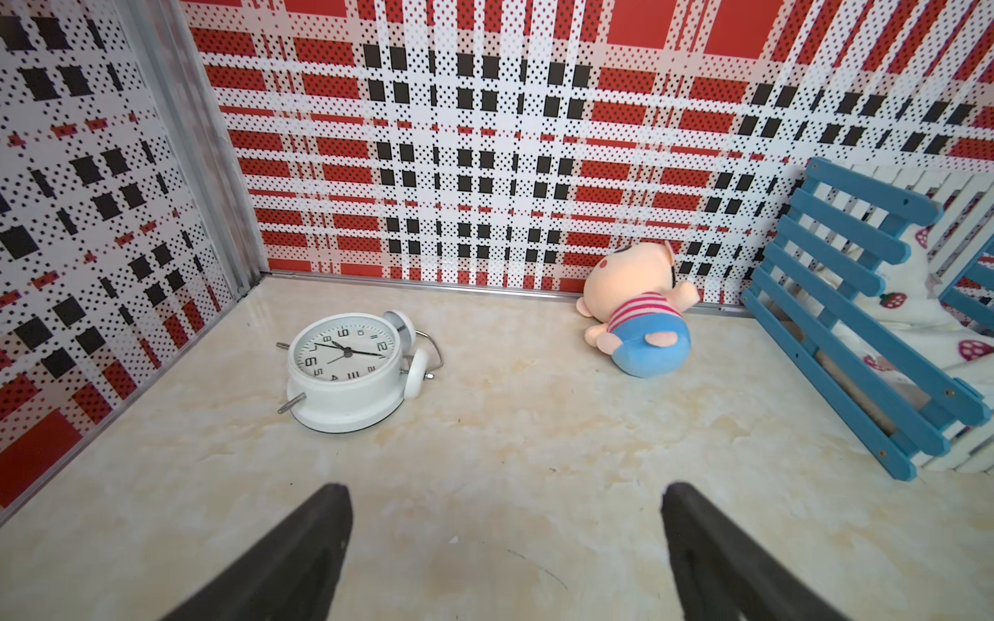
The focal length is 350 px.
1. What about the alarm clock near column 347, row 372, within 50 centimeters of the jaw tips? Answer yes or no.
yes
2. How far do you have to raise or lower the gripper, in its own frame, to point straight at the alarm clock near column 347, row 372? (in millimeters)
down 109
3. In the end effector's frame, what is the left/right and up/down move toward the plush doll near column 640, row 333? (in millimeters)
right 147 and down 103
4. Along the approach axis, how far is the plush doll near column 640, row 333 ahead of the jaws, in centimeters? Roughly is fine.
26
